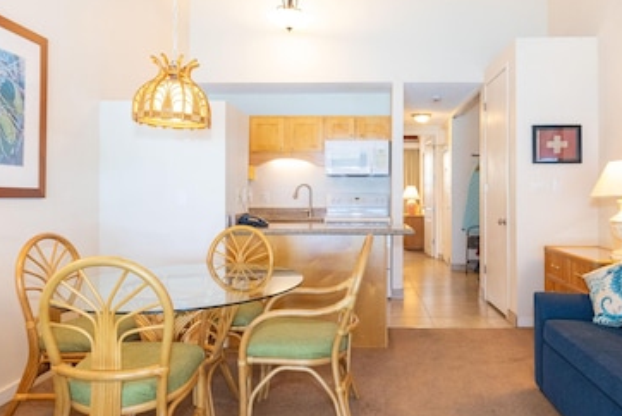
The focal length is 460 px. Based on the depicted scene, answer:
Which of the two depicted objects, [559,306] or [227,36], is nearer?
[559,306]

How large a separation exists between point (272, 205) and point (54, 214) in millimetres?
3345

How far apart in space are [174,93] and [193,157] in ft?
4.86

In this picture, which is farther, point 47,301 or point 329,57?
point 329,57

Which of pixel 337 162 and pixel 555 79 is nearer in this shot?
pixel 555 79

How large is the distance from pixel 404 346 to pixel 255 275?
59.7 inches

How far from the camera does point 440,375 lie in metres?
2.93

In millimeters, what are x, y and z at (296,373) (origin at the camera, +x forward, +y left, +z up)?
(3054, 74, -1061)

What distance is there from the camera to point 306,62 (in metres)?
5.21

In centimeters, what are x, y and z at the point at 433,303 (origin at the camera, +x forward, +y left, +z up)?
(491, -134, -102)

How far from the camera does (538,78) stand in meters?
3.80

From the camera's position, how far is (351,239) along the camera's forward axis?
360cm

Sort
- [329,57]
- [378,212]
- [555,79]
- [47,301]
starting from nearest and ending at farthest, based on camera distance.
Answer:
[47,301] → [555,79] → [329,57] → [378,212]

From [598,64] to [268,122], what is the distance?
386cm

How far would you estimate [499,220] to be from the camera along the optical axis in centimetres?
439

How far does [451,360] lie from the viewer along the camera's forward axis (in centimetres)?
319

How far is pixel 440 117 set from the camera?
720 cm

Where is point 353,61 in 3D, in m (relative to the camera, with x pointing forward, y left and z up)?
(5.16, -0.50, 1.66)

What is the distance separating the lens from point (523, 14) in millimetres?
4802

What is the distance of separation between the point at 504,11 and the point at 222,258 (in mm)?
3961

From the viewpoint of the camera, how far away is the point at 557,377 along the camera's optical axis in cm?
230

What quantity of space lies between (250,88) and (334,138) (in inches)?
47.5

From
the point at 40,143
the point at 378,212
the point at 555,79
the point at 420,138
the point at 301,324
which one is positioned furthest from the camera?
the point at 420,138
